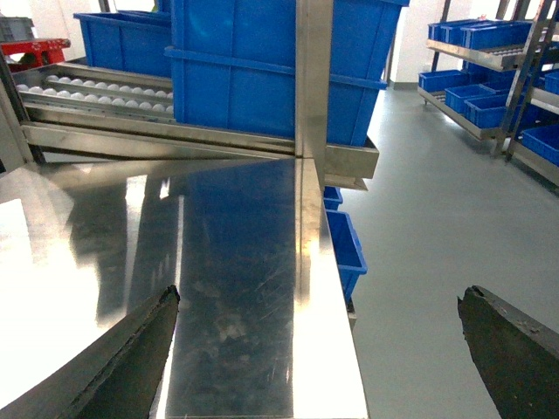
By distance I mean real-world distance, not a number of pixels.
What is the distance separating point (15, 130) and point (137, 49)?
0.574 meters

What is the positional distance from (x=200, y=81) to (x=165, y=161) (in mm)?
196

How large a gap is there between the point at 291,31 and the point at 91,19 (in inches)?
27.97

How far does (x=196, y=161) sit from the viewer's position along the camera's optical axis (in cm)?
74.3

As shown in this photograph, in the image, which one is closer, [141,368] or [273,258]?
[141,368]

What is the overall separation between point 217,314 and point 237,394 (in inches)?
3.74

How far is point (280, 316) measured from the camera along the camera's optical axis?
14.38 inches

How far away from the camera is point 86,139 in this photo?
0.738 meters

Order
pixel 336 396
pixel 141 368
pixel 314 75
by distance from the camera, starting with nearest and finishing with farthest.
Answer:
pixel 141 368, pixel 336 396, pixel 314 75

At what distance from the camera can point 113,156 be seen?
0.769m

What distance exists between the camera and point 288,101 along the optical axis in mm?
777

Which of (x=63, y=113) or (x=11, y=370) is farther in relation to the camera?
(x=63, y=113)

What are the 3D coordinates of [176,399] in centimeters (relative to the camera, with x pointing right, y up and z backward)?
(-9.2, -15.2, -28.8)

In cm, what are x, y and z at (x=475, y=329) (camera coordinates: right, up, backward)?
(5.0, -3.0, -9.2)

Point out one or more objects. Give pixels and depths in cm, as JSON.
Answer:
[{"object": "steel table", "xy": [218, 262], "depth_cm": 44.5}]

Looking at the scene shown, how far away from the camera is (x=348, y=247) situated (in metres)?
1.199

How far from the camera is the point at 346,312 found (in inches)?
14.62

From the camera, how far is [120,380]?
0.245ft
